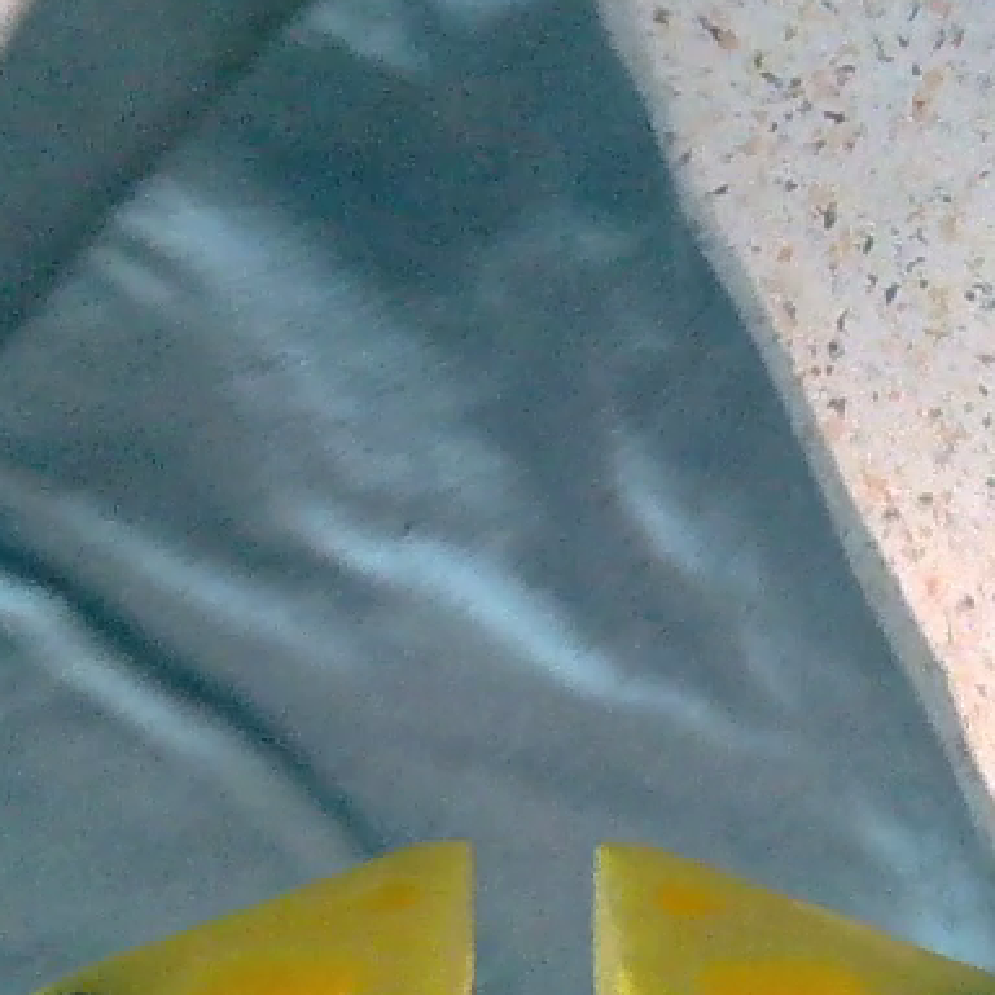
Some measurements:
Must the end effector translate rightward to align with the grey cloth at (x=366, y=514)? Yes or no?
no
How far from the camera would you say the grey cloth is? Use a full sentence.
The estimated depth of the grey cloth from the camera is 15.1 cm.
Quick one: in the hand's frame, is the grey cloth up or down from the tool line, and how far? Use a full sentence.
Aligning the fingers with the grey cloth, as seen in the wrist camera, takes a vertical move of 0.5 cm up.
